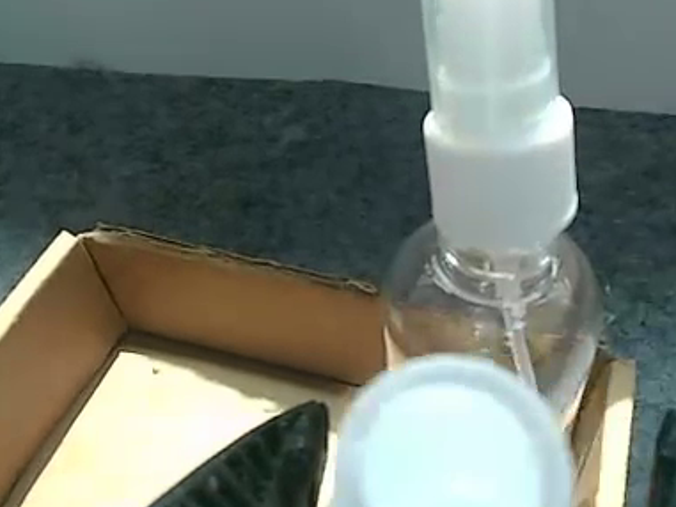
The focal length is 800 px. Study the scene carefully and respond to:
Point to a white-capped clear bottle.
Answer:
(449, 506)

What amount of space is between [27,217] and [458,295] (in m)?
0.200

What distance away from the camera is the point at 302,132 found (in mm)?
309

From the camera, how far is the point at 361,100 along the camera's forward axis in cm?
31.8

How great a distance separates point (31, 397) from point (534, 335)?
0.457 feet

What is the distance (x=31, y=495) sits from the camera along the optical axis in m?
0.214

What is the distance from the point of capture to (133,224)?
0.282 metres

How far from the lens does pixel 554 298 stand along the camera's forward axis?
0.135 metres

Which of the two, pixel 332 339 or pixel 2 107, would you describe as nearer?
pixel 332 339

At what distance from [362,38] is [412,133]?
4.2cm

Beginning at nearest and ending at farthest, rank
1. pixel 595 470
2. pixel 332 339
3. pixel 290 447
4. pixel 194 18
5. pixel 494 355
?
1. pixel 290 447
2. pixel 494 355
3. pixel 595 470
4. pixel 332 339
5. pixel 194 18

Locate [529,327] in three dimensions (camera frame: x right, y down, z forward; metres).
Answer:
(0.033, 0.013, 0.136)

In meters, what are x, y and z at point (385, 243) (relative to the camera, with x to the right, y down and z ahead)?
(0.016, -0.003, 0.267)

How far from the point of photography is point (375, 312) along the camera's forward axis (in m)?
0.205

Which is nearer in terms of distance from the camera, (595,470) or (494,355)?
(494,355)

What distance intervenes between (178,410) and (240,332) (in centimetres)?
2.8

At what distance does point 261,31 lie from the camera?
316 millimetres

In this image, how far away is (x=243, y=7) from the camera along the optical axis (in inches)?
12.20
